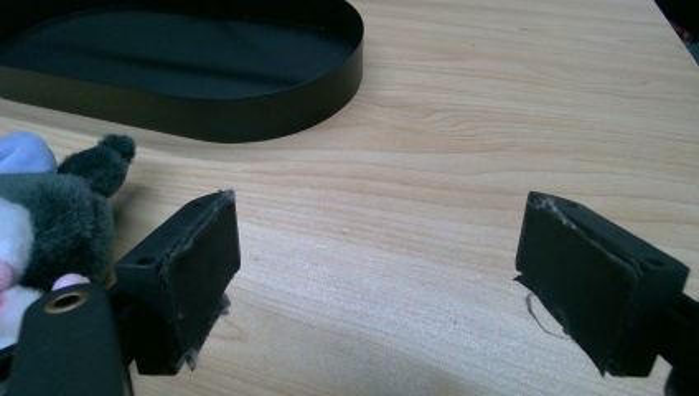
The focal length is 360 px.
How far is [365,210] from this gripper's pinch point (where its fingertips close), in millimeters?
60

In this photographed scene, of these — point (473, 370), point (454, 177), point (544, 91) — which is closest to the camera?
point (473, 370)

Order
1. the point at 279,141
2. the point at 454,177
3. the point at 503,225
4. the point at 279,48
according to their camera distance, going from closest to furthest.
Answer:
1. the point at 503,225
2. the point at 454,177
3. the point at 279,141
4. the point at 279,48

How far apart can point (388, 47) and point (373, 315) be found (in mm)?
213

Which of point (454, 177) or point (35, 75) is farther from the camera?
point (35, 75)

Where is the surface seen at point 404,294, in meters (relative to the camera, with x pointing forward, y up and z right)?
(0.144, -0.039, 0.022)

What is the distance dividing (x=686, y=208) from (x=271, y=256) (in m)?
0.197

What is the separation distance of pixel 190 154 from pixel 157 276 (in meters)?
0.151

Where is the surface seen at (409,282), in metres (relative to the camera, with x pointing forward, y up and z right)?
(0.147, -0.035, 0.025)

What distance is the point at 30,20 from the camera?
297mm

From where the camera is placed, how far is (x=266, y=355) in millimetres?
129

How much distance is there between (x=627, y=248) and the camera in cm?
6.6

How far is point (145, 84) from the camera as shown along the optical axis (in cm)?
24.5

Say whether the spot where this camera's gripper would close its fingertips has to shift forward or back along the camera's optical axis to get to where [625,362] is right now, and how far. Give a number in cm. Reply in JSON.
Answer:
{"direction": "back", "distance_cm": 4.6}

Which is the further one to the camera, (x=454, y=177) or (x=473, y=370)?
(x=454, y=177)

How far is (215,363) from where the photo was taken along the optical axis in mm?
127

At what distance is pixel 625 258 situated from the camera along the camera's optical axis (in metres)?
0.065

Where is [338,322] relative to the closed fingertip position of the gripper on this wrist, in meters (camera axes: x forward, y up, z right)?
(0.025, -0.041, -0.013)

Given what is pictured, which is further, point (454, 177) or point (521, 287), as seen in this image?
point (454, 177)

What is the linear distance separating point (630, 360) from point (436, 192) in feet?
0.386

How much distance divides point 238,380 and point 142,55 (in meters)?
0.254

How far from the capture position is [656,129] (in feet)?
0.682

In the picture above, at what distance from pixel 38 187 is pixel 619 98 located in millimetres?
306

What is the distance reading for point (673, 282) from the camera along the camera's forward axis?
0.203 ft

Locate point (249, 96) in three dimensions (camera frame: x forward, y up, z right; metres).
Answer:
(0.184, 0.052, -0.051)

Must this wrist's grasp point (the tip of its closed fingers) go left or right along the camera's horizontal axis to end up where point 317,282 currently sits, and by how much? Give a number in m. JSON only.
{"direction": "left", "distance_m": 0.022}

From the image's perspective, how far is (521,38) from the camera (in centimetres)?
28.2
